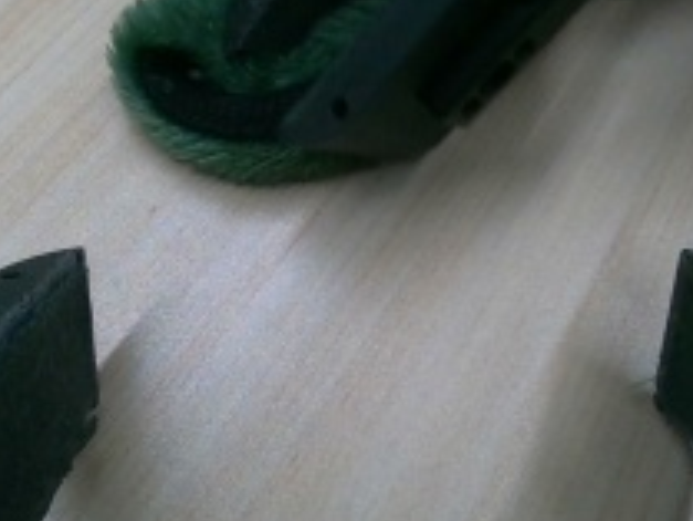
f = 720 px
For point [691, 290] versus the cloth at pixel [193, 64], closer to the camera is point [691, 290].
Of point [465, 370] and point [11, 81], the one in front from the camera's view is point [465, 370].
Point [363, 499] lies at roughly 10 cm from the camera.
